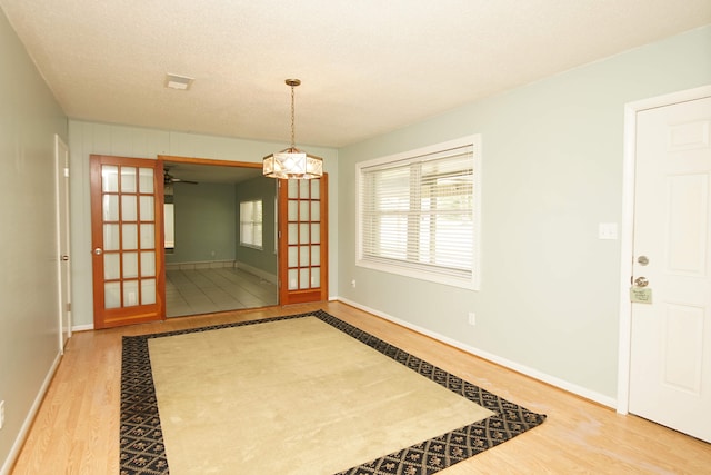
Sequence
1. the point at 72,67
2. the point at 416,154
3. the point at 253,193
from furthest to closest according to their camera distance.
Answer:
the point at 253,193 → the point at 416,154 → the point at 72,67

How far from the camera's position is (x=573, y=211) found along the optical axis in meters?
2.87

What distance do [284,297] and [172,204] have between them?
18.7 ft

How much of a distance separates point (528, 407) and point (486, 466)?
826 mm

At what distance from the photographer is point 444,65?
280 centimetres

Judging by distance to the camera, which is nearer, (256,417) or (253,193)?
(256,417)

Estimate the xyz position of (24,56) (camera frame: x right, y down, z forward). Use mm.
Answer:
(-2211, -1211, 2510)

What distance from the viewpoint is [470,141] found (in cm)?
370

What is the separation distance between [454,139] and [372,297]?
8.08 feet

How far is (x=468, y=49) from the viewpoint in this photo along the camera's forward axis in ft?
8.34

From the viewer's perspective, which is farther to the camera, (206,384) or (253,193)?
(253,193)

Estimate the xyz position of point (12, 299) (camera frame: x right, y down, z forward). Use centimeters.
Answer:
(-195, 35, 213)

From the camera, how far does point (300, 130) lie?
4910mm

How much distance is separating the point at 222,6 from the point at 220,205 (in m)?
8.84

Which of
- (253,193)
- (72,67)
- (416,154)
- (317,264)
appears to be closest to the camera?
(72,67)

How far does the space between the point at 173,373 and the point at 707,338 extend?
12.5ft

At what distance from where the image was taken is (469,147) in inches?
148

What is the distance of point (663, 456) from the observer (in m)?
2.11

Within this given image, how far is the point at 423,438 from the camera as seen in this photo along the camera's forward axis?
2256 mm

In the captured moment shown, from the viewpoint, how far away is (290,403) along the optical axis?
270 cm

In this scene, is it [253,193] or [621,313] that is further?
[253,193]

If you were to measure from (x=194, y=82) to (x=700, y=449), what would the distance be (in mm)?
4319

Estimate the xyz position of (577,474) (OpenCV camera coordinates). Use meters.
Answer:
(1.15, 1.23, 1.95)
